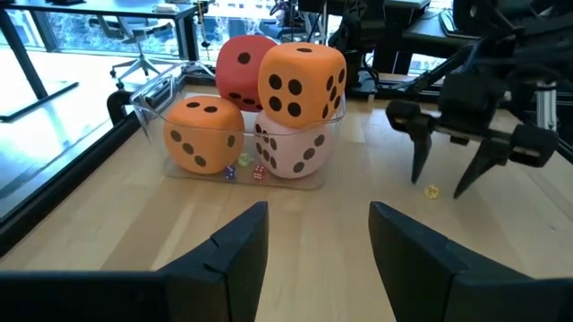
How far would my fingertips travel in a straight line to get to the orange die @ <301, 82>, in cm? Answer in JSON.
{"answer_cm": 22.2}
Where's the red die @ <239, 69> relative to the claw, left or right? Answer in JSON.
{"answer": "left"}
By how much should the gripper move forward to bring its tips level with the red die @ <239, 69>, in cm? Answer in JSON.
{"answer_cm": 30.0}
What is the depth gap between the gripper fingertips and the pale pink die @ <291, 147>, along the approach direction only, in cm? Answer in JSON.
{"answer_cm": 24.3}
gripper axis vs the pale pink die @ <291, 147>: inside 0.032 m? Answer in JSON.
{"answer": false}
